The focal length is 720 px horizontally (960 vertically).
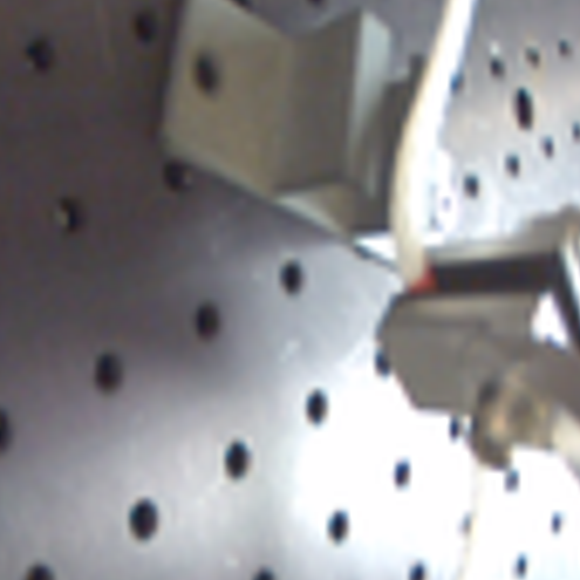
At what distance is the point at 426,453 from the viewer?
195 mm

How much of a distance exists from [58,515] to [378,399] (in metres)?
0.087

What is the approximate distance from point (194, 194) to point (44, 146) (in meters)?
0.034

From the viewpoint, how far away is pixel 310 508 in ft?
0.553

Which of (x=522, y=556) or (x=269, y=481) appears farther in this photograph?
(x=522, y=556)

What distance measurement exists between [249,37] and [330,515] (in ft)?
0.286

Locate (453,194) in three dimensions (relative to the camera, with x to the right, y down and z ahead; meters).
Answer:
(0.047, -0.021, 0.204)

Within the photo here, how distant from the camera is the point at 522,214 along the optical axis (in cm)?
22.6

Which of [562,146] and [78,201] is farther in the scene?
[562,146]

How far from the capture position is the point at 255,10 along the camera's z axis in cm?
16.0

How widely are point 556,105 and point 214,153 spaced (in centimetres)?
14.8

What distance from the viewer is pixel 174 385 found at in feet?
0.478

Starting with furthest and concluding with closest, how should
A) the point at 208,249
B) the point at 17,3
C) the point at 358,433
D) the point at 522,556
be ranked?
the point at 522,556
the point at 358,433
the point at 208,249
the point at 17,3

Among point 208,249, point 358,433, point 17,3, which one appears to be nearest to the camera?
point 17,3

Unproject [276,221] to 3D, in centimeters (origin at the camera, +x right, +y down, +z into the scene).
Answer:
(-0.3, -1.2, 16.3)

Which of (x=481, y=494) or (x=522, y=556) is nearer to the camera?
(x=481, y=494)

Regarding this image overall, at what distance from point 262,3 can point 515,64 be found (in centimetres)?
10.4

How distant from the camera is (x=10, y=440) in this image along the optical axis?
0.406 feet

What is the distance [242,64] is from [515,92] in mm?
112

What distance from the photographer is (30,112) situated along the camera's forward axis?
127 mm

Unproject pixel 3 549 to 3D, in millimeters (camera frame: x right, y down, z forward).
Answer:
(-53, 36, 122)

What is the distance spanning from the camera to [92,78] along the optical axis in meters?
0.135

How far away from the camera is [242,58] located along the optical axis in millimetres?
153
